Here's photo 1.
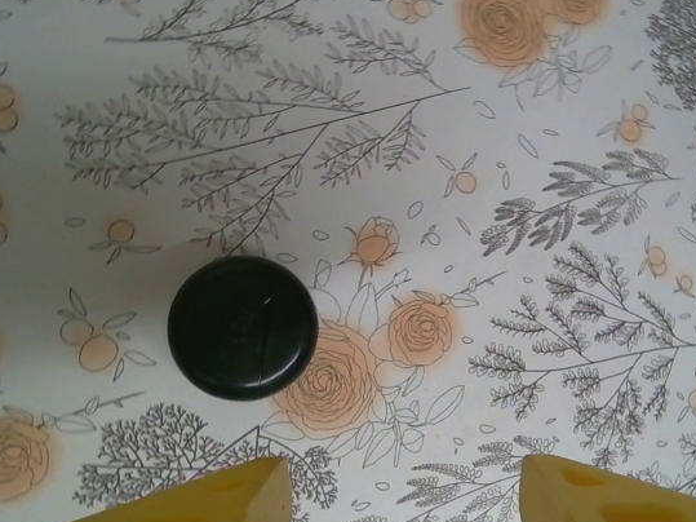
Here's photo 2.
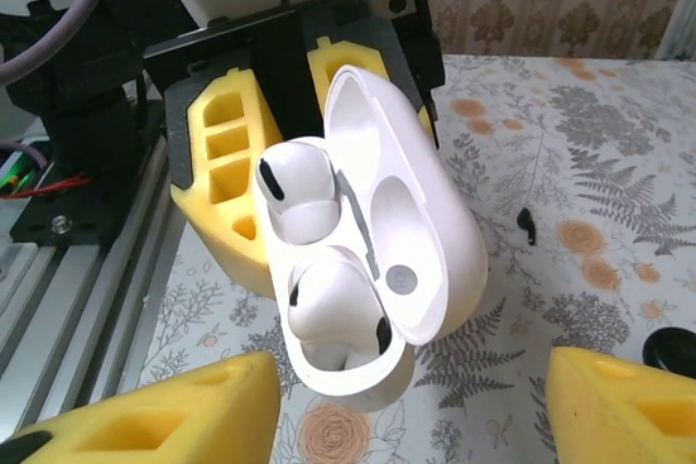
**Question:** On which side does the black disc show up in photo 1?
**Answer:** Left

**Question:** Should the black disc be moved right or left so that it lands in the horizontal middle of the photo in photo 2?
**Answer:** Left

